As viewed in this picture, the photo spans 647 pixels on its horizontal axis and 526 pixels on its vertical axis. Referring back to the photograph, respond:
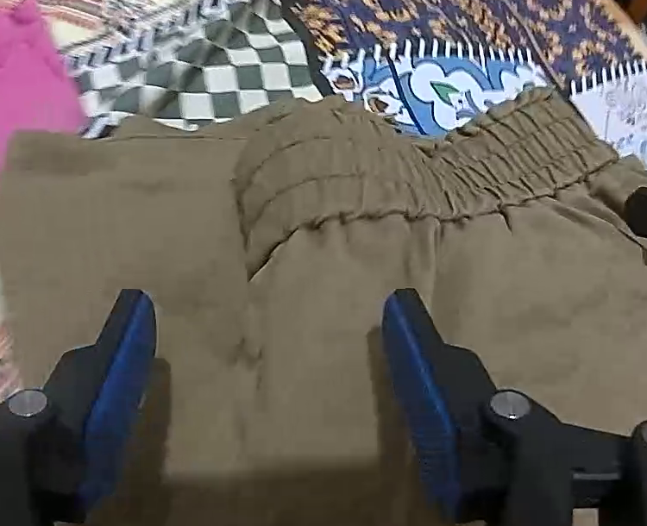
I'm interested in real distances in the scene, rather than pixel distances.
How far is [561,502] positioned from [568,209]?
0.471 ft

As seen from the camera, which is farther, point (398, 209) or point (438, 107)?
point (438, 107)

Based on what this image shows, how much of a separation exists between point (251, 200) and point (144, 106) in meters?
0.085

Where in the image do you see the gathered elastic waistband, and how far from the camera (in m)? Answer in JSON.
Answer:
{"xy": [347, 166], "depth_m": 0.163}

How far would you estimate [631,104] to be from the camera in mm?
329

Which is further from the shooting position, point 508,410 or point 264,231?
point 264,231

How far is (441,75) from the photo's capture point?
292 mm

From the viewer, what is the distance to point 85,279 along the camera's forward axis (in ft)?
0.505

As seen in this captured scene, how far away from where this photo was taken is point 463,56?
1.000 ft

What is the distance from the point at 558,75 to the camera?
0.338 meters

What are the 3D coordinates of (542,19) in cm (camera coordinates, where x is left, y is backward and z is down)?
(-17.6, -35.6, -18.0)

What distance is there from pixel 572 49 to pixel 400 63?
0.161 m

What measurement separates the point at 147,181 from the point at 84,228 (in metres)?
0.028

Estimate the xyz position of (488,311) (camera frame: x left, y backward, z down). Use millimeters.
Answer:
(-50, -155, 16)

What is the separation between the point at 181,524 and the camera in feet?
0.359

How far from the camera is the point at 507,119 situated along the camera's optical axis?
0.675 feet

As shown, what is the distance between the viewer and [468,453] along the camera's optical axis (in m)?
0.076
